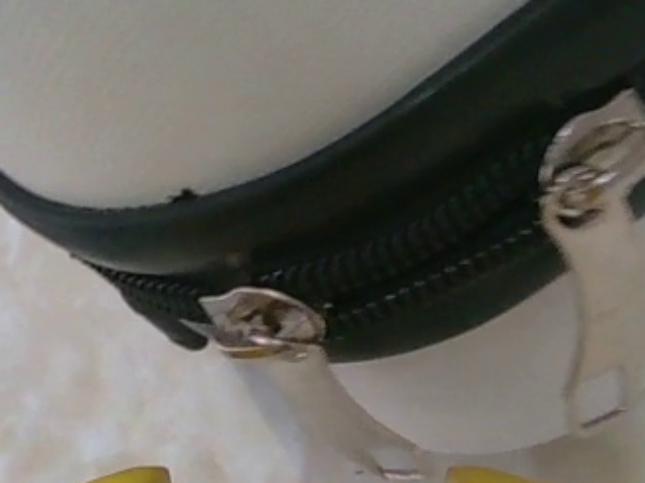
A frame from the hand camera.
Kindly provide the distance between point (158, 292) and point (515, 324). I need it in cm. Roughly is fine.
About 5 centimeters apart.
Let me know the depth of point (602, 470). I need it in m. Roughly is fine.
It's roughly 0.17 meters from the lens.
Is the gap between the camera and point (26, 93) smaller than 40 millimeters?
Nope.
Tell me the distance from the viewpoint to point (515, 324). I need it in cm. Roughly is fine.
11 centimeters or so.
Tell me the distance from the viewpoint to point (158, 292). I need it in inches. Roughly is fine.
4 inches.
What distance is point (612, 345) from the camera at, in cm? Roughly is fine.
Around 10 centimeters.
